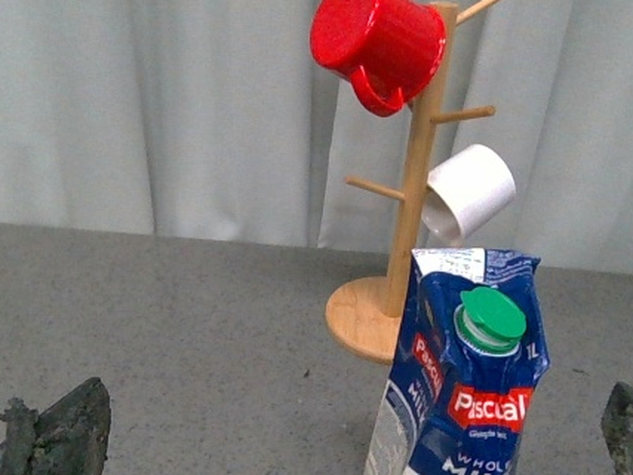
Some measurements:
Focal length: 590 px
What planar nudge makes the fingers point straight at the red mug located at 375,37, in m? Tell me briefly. 0.041 meters right and 0.018 meters up, then it's aligned.
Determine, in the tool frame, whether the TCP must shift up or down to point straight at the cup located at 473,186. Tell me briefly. The gripper should go down.
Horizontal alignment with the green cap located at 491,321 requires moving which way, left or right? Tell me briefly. Right!
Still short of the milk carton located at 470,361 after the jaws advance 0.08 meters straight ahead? Yes
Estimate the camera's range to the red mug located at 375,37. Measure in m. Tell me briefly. Looks like 0.387 meters.
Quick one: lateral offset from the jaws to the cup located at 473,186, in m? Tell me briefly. Probably 0.141 meters right.
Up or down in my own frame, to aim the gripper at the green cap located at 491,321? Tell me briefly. Go down.
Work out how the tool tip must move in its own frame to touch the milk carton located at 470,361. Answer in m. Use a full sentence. Move the gripper 0.070 meters right, 0.097 meters down and 0.142 meters forward.
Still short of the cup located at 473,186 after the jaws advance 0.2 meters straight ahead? Yes
